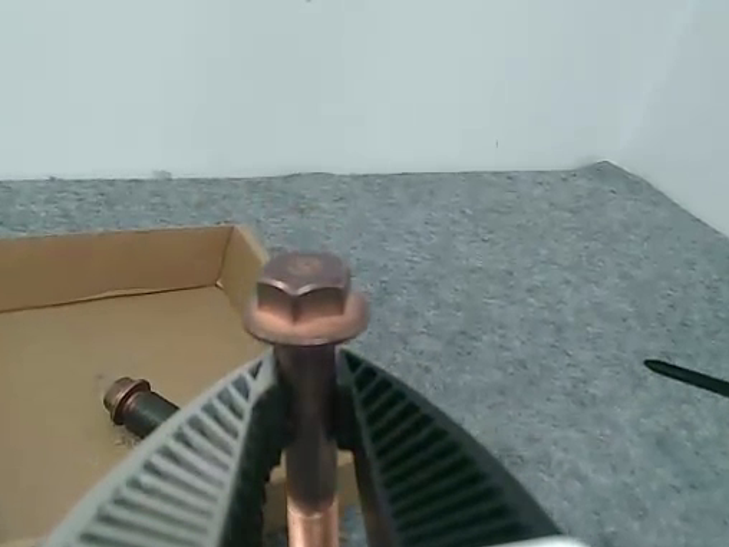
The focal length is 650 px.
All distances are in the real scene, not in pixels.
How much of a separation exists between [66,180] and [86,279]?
150 millimetres

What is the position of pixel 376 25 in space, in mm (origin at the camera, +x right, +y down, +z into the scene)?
(9, -191, 504)

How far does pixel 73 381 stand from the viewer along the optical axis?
31.2cm

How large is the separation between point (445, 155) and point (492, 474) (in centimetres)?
54.3

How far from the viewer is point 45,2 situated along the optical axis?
0.40 m

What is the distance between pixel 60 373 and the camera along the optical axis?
12.38 inches

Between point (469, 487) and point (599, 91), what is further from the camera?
point (599, 91)

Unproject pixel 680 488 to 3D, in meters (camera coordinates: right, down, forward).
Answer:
(0.173, 0.117, 0.351)

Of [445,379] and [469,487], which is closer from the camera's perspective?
[469,487]

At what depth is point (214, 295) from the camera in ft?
1.26

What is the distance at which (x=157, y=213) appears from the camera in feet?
1.49

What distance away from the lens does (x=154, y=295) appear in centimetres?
37.3

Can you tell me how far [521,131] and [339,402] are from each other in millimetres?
568

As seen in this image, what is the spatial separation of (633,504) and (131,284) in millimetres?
294

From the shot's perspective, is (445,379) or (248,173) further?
(248,173)

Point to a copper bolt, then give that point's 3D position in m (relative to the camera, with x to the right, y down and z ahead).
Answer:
(309, 417), at (-0.010, 0.027, 0.119)

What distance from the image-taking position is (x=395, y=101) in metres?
0.55

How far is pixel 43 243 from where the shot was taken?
0.33 m
